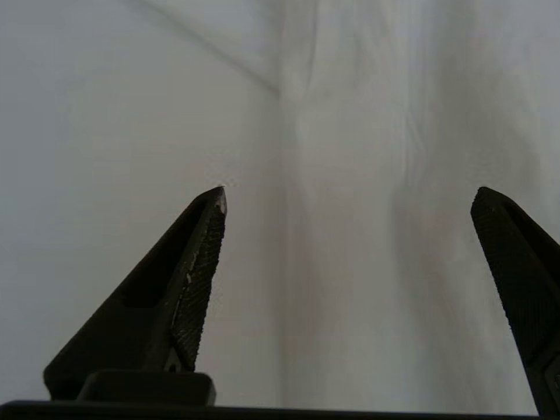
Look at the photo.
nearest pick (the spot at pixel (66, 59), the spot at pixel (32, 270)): The spot at pixel (32, 270).
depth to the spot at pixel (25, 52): 19 cm.
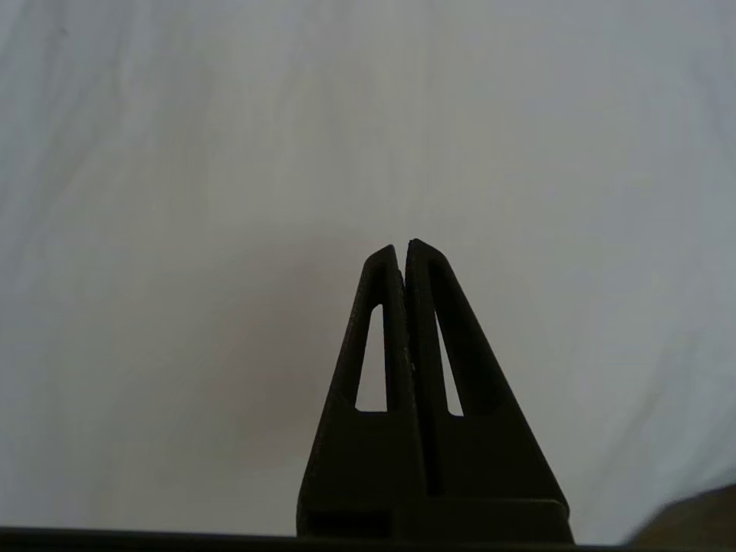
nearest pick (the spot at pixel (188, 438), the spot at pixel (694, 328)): The spot at pixel (188, 438).
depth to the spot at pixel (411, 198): 18 cm.
